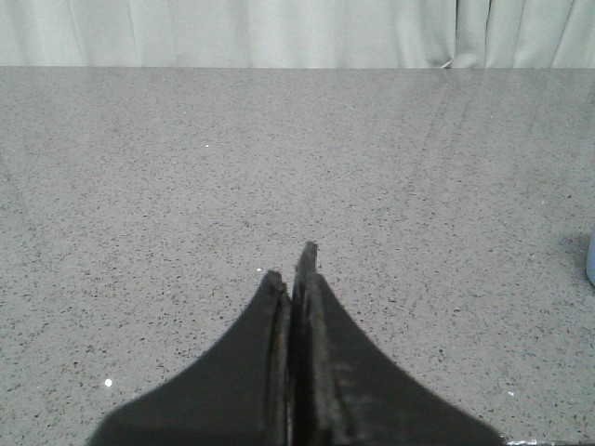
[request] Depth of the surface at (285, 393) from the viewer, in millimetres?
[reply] Roughly 94mm from the viewpoint.
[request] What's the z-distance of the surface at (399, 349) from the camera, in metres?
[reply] Its depth is about 0.310m.
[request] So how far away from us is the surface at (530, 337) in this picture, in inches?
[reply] Roughly 12.6in.
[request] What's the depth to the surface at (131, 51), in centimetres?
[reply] Somewhere near 75.2cm.
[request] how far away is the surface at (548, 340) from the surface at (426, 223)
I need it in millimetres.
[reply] My estimate is 142mm.
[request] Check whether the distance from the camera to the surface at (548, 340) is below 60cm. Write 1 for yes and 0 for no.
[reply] 1
